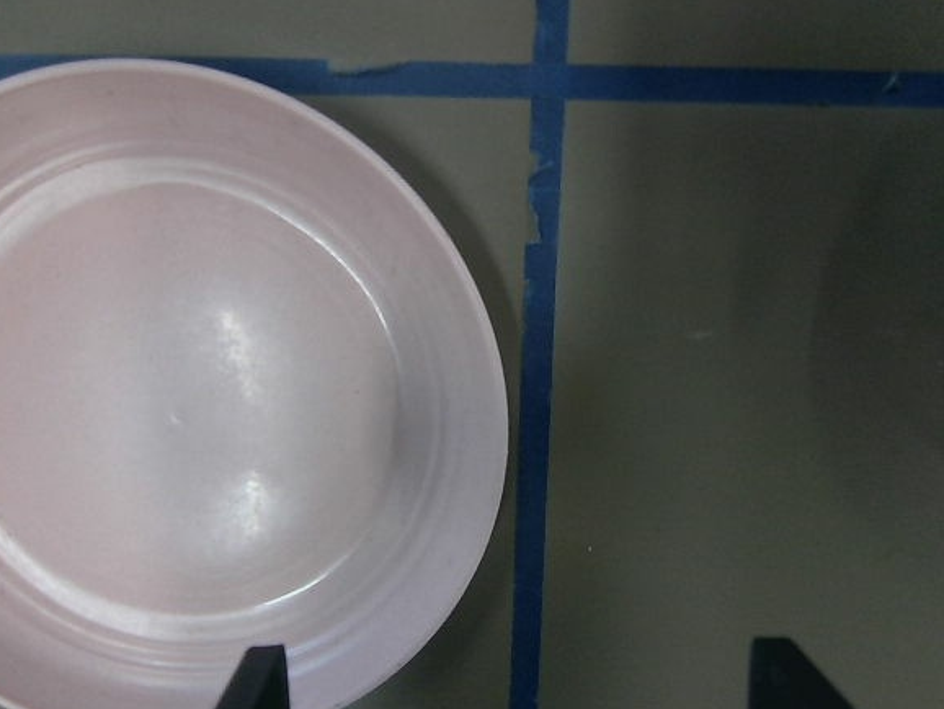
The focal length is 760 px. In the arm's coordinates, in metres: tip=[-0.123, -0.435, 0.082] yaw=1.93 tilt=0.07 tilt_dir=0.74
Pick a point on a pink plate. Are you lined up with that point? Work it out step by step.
Pink plate: pixel (216, 386)
Spot straight below the gripper: (492, 543)
Error right in the picture ≈ -0.084 m
Error up in the picture ≈ 0.046 m
Picture right, in the arm's axes = (cos(yaw), sin(yaw)) = (cos(1.93), sin(1.93)) = (-0.352, 0.936)
Picture up, in the arm's axes = (-sin(yaw), cos(yaw)) = (-0.936, -0.352)
Move = error right × picture right + error up × picture up = -0.084 × (-0.352, 0.936) + 0.046 × (-0.936, -0.352) = (-0.013, -0.095) m
Goal = tip + move = (-0.123, -0.435) + (-0.013, -0.095) = (-0.136, -0.530) m
Distance to move = √((-0.013)² + (-0.095)²) = 0.096 m
Lined up (within 0.02 m)? 0.096 ≥ 0.02, so no
